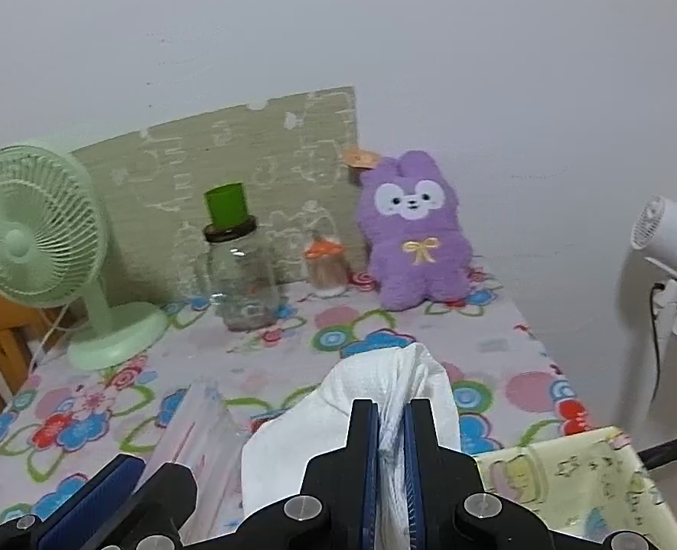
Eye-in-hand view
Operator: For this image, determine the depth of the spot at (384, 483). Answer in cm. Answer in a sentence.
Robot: Measured from the camera, the spot at (384, 483) is 11.2 cm away.
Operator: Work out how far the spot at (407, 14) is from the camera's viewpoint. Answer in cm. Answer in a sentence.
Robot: The spot at (407, 14) sits 58.7 cm from the camera.
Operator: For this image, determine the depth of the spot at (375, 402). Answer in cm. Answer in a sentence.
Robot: Measured from the camera, the spot at (375, 402) is 12.5 cm away.
